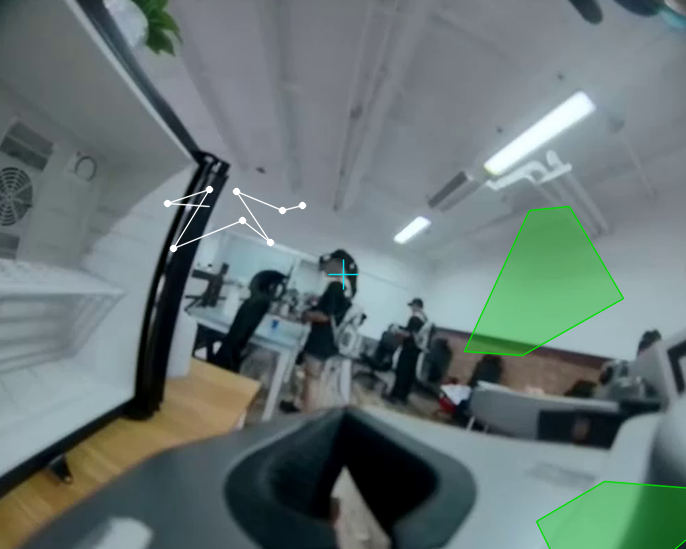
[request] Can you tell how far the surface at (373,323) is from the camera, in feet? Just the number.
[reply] 15.1
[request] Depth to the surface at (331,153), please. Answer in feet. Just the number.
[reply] 11.0
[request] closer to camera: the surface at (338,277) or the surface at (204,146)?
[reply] surface at (338,277)
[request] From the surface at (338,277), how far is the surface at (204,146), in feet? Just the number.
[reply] 13.5
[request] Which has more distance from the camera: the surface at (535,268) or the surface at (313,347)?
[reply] surface at (535,268)
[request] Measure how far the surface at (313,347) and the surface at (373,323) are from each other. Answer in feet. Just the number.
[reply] 10.9
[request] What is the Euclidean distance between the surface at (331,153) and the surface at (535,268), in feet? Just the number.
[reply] 11.8
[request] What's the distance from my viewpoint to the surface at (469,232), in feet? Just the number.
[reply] 11.4
